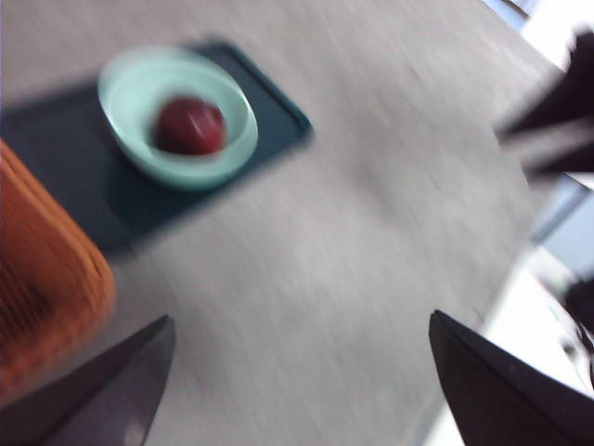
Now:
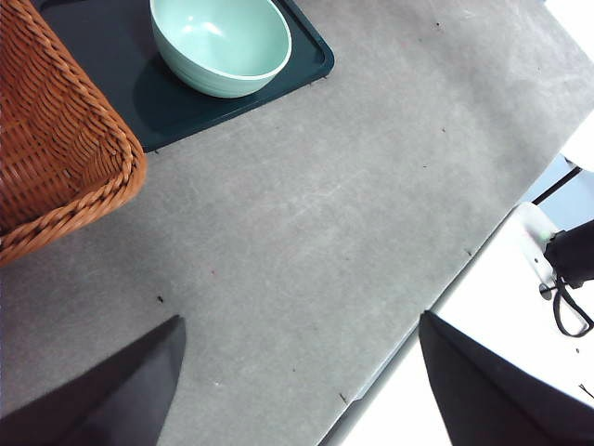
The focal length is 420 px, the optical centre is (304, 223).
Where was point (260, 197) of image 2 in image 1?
[246, 288]
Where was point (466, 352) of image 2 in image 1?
on the gripper
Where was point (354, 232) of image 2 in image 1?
[351, 312]
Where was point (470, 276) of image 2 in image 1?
hidden
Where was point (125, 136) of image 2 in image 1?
[89, 256]
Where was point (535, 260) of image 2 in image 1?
[552, 311]
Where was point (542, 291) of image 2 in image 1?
[567, 348]
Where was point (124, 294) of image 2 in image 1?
hidden
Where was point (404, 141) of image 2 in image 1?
[395, 202]
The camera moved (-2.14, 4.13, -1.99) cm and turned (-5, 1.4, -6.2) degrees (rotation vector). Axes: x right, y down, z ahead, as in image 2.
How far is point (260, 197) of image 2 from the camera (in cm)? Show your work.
In image 1: (246, 288)
Lens distortion: small
With the camera's turn undone = (246, 288) rotated by (5, -1.4, 6.2) degrees = (231, 244)
Shift in y = 244 − 197 = 47 px
Pixels from centre = 244 − 223 = 21 px
Depth = (focal length × move down − pixels from centre × move ahead) / shift = (420 × 4.13 − 21 × (-1.99)) / 47 = (1734.6 − (-41.79)) / 47 = 1776.39 / 47 = 37.8 cm
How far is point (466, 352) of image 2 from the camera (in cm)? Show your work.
In image 1: it moves with the camera, so can't triangulate
Estimated depth ≈ 9.5 cm
